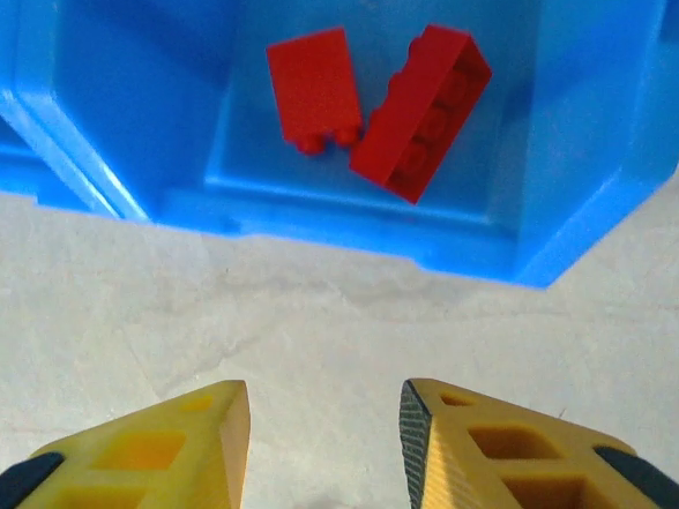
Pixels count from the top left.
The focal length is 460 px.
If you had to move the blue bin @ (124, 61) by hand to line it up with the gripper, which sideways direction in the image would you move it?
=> right
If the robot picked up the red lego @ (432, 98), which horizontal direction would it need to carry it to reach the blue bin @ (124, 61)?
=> left
